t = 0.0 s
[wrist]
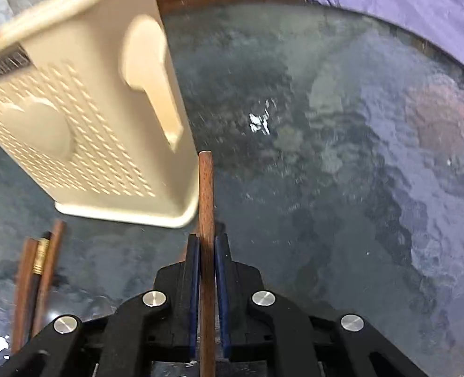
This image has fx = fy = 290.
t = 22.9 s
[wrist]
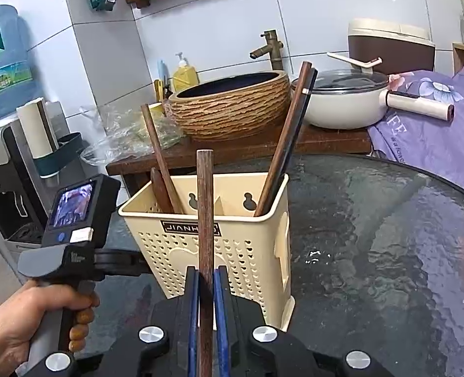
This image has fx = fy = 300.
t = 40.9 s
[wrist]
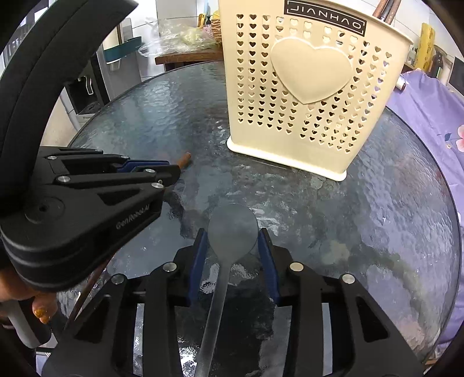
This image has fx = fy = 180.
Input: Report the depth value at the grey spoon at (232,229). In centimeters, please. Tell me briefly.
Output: 13.3 cm, roughly.
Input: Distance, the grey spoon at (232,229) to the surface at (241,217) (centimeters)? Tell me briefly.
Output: Just about 1.3 cm.
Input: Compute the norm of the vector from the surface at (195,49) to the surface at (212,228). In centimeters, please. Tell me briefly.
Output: About 74.3 cm.
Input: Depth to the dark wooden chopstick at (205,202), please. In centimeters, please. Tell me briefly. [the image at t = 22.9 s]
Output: About 12.6 cm.
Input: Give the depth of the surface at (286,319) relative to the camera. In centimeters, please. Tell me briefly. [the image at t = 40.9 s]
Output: It's roughly 9.3 cm from the lens.
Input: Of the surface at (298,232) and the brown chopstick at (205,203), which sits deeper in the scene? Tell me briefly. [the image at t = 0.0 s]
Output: Farther: the surface at (298,232)
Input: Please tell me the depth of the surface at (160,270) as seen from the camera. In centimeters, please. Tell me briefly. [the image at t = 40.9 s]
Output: Its depth is about 7.3 cm.
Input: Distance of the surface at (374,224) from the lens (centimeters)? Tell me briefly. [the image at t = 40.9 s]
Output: Approximately 13.2 cm.
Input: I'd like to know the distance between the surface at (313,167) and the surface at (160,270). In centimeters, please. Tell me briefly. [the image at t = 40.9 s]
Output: About 15.4 cm apart.
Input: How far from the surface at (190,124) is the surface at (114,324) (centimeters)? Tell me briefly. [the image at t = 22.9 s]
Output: Looks like 63.0 cm.
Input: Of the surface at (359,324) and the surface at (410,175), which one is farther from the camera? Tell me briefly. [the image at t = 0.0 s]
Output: The surface at (410,175), it's more distant.
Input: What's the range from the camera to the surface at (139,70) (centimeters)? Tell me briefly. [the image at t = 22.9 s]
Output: That's 113.1 cm.
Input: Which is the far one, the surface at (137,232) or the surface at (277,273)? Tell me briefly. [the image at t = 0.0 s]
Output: The surface at (137,232).
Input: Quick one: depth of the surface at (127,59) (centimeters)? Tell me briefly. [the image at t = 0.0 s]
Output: Close to 10.8 cm.
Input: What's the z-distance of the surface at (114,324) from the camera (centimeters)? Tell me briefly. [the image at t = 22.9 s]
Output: Roughly 33.7 cm.
